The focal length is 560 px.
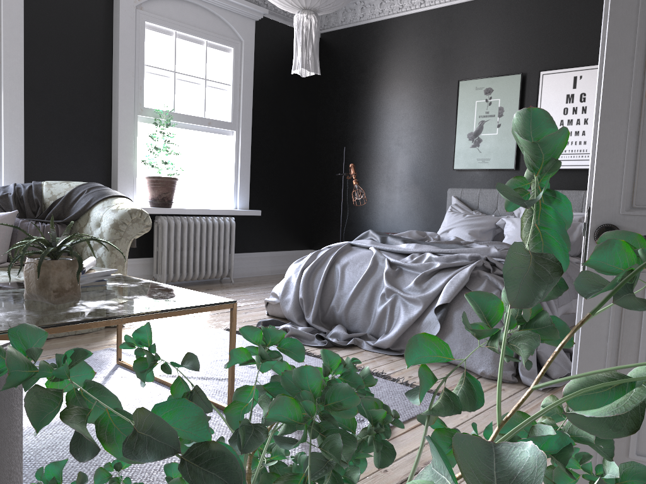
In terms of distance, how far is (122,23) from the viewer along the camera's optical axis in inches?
228

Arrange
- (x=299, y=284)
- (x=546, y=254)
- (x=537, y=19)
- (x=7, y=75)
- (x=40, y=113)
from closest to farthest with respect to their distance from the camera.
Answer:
(x=546, y=254)
(x=299, y=284)
(x=7, y=75)
(x=40, y=113)
(x=537, y=19)

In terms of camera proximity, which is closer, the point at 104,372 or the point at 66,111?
the point at 104,372

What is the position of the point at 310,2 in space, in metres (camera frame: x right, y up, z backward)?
(-0.08, 1.52, -3.39)

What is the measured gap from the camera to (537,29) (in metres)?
6.16

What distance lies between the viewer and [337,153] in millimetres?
8096

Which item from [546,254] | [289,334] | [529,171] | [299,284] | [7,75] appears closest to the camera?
[546,254]

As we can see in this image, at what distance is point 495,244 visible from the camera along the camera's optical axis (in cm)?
537

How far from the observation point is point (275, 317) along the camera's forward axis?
5.06 m

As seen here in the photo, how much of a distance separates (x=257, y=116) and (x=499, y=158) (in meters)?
3.17

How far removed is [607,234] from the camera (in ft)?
1.16

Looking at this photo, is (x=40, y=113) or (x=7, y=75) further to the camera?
(x=40, y=113)

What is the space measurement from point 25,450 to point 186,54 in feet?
17.2

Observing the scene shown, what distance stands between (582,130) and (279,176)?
3.90 meters

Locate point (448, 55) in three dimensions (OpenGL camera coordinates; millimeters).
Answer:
(1540, 2430, -6880)

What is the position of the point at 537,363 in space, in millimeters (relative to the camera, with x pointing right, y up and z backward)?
(1489, -767, -3889)

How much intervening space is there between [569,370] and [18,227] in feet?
10.8

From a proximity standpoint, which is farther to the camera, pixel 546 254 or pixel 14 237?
pixel 14 237

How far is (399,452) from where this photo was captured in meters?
2.40

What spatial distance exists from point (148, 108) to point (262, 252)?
8.19 ft

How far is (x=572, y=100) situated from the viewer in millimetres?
5894

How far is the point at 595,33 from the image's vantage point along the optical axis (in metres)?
5.77

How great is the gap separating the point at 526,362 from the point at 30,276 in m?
2.43
